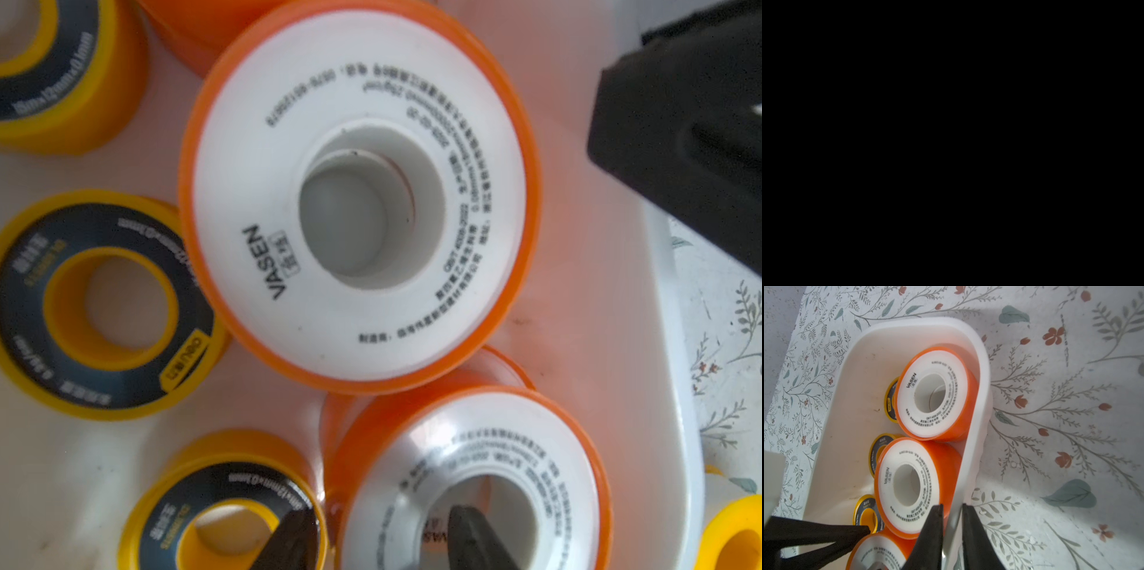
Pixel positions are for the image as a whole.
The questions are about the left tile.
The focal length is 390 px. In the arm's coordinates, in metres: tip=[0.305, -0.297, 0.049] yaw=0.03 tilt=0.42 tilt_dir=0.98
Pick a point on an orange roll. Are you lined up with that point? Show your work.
Orange roll: at (538, 445)
Where the gripper would land: (393, 529)
Gap right in the picture ≈ 0.032 m
Gap up in the picture ≈ 0.021 m
Picture right, in the arm's axes = (cos(yaw), sin(yaw)) = (cos(0.03), sin(0.03)) = (1.000, 0.030)
Picture up, in the arm's axes = (-sin(yaw), cos(yaw)) = (-0.030, 1.000)
Move = gap right · picture right + gap up · picture up = 0.032 · (1.000, 0.030) + 0.021 · (-0.030, 1.000) = (0.031, 0.022) m
Goal = tip + move = (0.305, -0.297) + (0.031, 0.022) = (0.336, -0.275) m
Length of the move = √(0.031² + 0.022²) = 0.038 m
Lined up (within 0.02 m)? 0.038 ≥ 0.02, so no
